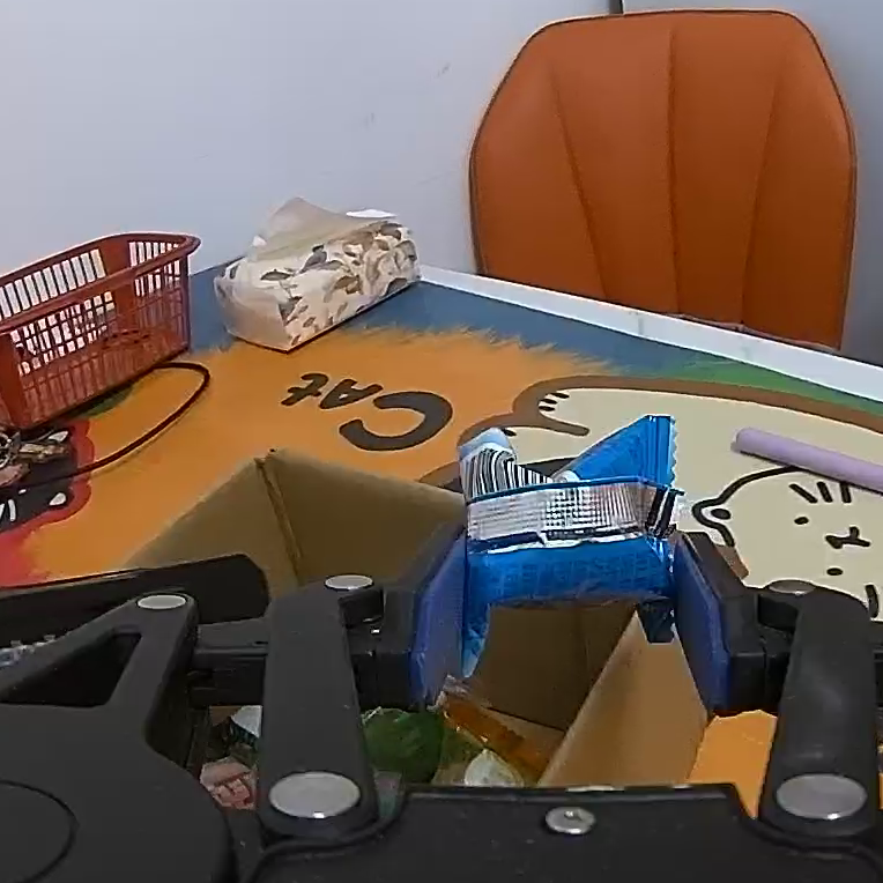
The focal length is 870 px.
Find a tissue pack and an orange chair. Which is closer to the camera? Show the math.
Tissue pack: at (316, 277), depth ~ 61.0 cm
Orange chair: at (668, 168), depth ~ 106.7 cm
Depths: 61.0 < 106.7
Answer: tissue pack
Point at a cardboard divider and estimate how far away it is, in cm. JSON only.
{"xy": [616, 688], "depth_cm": 18.6}
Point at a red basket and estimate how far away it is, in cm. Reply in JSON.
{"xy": [67, 324], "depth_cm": 52.8}
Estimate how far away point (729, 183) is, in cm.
103.0
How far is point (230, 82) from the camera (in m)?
0.807
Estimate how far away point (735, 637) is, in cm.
9.5
